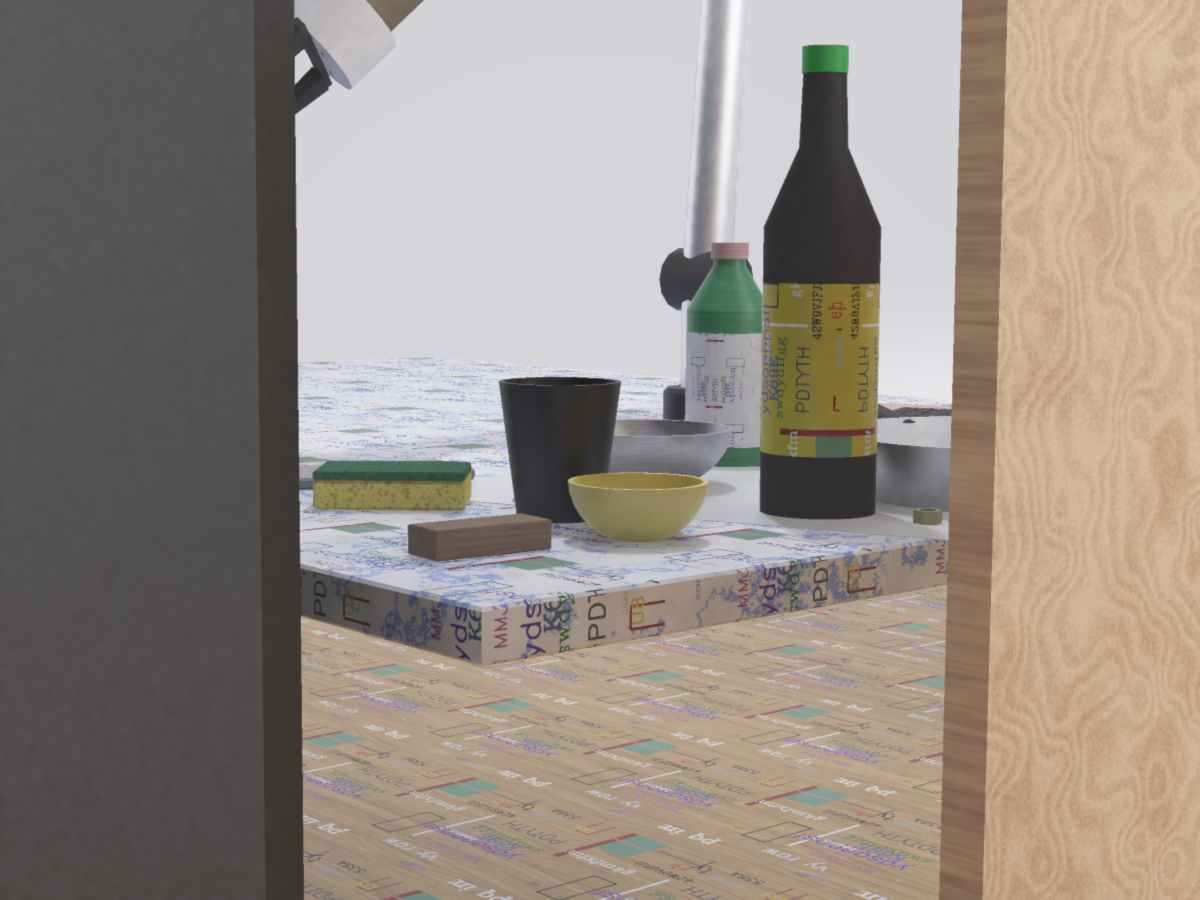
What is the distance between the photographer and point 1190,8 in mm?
748

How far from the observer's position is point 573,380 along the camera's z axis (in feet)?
4.186

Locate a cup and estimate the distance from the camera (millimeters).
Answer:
(556,438), 1210 millimeters

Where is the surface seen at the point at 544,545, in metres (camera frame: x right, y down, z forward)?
(-0.032, 0.055, 1.119)

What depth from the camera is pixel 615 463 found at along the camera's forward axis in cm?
135.8

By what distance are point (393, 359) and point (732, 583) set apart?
72.41 inches

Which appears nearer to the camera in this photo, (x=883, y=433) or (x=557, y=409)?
(x=557, y=409)

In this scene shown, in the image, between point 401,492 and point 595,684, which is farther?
point 595,684

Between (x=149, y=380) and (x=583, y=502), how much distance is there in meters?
0.312

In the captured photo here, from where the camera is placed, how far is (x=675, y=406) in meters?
1.867

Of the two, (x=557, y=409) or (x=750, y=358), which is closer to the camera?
(x=557, y=409)

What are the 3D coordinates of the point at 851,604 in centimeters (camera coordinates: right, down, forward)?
(57.3, 35.2, 443.3)

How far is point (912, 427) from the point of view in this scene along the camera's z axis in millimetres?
1460

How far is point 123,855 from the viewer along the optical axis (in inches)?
38.02

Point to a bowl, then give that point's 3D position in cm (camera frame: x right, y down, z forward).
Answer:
[638, 505], at (2.2, 3.2, 112.6)

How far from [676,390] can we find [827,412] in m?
0.638

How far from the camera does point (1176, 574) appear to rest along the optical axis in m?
0.775

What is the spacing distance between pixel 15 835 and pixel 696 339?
67.9 centimetres

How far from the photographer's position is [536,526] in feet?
3.655
